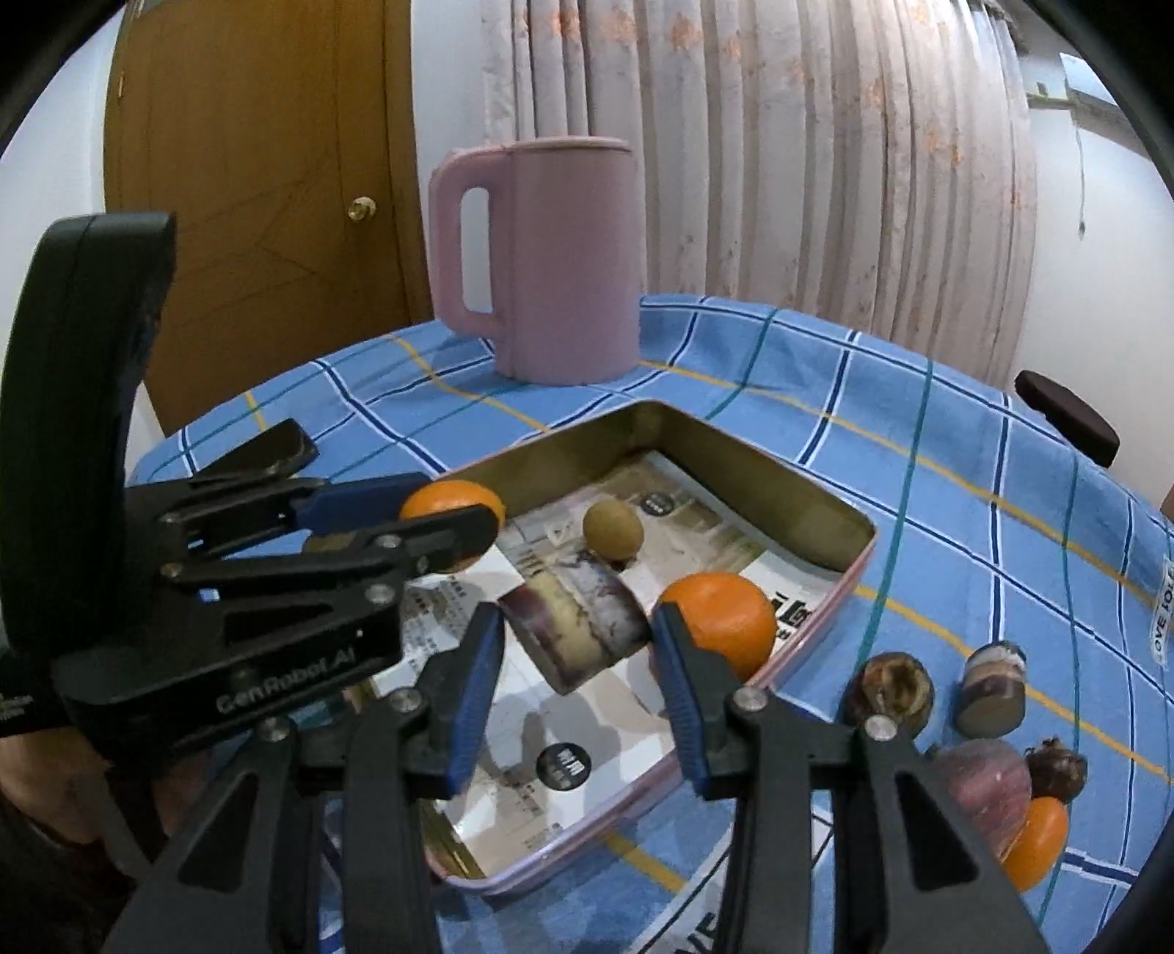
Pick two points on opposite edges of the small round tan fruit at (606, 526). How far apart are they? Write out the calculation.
Actual size ≈ 3.0 cm
Endpoints: (585, 514), (642, 547)
Size in pixels = √((642 - 585)² + (547 - 514)²) = 66 px
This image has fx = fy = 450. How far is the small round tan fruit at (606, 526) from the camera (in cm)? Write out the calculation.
Distance from the camera = focal length × actual size / size in pixels = 450 × 3.0 / 66 = 20.5 cm
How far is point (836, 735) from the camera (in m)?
0.065
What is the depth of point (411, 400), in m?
0.358
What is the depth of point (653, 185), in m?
0.832
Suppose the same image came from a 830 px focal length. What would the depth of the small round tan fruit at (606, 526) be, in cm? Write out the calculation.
Distance from the camera = focal length × actual size / size in pixels = 830 × 3.0 / 66 = 37.7 cm
